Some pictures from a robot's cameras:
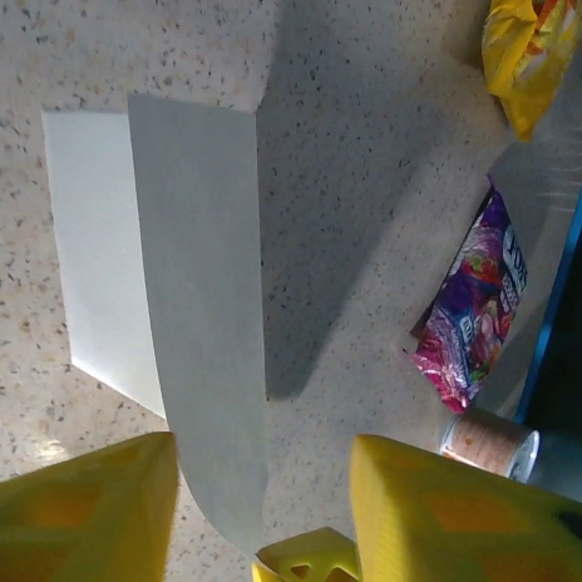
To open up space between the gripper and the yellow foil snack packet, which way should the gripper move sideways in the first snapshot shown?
left

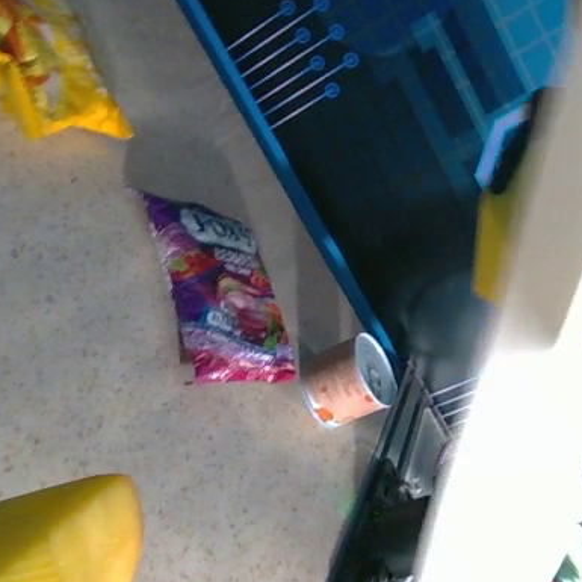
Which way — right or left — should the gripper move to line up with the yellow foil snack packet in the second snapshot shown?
left

